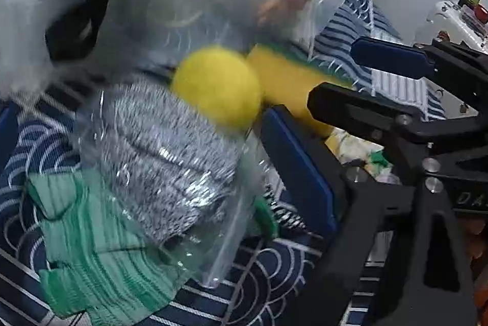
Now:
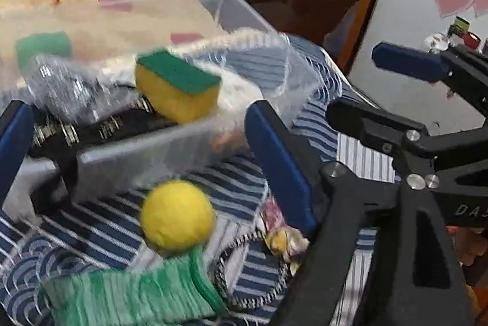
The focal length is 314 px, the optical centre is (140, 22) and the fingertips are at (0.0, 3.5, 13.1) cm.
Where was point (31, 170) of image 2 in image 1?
out of view
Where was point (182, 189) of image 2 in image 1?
[222, 57]
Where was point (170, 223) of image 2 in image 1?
[209, 93]
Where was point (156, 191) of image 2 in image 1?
[190, 57]
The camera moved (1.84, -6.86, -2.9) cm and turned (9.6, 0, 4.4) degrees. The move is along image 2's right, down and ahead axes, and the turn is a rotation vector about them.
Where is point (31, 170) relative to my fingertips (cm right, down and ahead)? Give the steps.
In image 1: out of view, so can't triangulate
Estimated depth ≈ 14.7 cm
Right of the camera ≈ -5.8 cm
Down from the camera ≈ 7.9 cm
From the fingertips = (right, down, depth) - fingertips = (-5.8, 7.9, 14.7) - (0.0, 3.5, 13.1) = (-5.8, 4.4, 1.6) cm
Is that point where the fingertips would close? no
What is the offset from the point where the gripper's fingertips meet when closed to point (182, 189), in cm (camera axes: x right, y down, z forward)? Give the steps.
In image 1: (222, 57)
Lens distortion: too large to triangulate
Estimated depth ≈ 18.1 cm
Right of the camera ≈ 2.8 cm
Down from the camera ≈ 10.8 cm
From the fingertips = (right, down, depth) - fingertips = (2.8, 10.8, 18.1) - (0.0, 3.5, 13.1) = (2.8, 7.3, 5.0) cm
Is that point where the fingertips would close? no
